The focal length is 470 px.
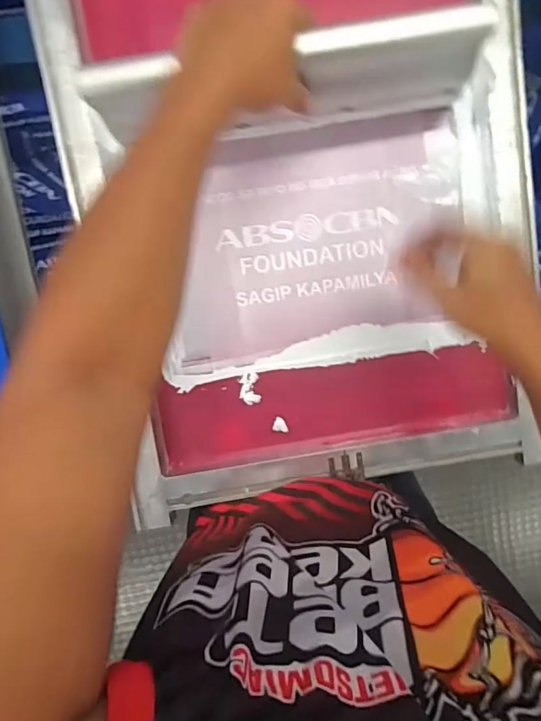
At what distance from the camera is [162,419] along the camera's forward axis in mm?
550

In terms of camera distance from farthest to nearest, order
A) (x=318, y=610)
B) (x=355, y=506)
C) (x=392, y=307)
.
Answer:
(x=392, y=307) → (x=355, y=506) → (x=318, y=610)

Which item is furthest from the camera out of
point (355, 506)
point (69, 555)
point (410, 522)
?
point (355, 506)

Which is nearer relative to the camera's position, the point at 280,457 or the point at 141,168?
the point at 141,168

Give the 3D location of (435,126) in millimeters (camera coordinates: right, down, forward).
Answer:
(185, -259, 497)

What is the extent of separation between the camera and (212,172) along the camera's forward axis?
51.2cm

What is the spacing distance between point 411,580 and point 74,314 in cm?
28.5

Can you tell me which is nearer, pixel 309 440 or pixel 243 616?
pixel 243 616

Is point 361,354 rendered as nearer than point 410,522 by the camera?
No

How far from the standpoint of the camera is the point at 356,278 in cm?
51.9

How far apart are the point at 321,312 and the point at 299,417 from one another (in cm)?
12.3

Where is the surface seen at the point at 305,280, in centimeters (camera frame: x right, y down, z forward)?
(4.2, -9.0, 52.5)

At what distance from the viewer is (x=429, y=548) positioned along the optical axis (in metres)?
0.345

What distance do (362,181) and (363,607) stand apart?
0.408 metres

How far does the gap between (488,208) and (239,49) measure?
0.321 m

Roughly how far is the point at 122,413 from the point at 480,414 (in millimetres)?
431

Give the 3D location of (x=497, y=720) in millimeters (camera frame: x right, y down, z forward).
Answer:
(109, 171, 217)

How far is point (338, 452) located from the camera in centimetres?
52.5

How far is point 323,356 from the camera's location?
1.750 ft

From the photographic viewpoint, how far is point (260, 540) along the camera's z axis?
349 mm

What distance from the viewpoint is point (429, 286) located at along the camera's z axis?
0.348 meters

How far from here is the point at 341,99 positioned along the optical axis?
42.6 cm

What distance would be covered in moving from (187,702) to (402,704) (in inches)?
3.98
